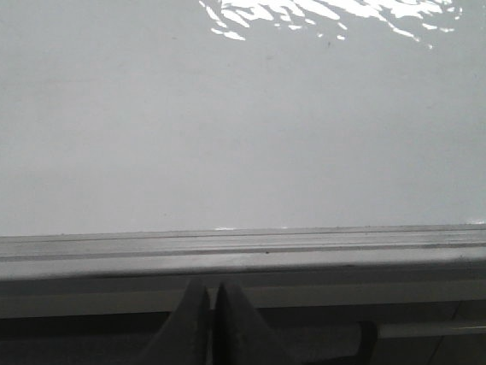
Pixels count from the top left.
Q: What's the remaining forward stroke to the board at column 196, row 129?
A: roughly 3.8 in
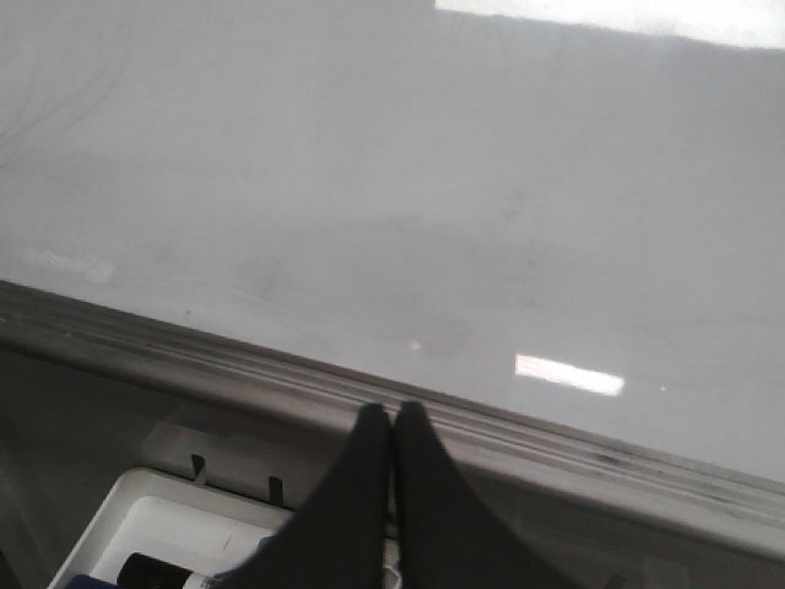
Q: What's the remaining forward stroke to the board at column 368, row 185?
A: roughly 3.9 in
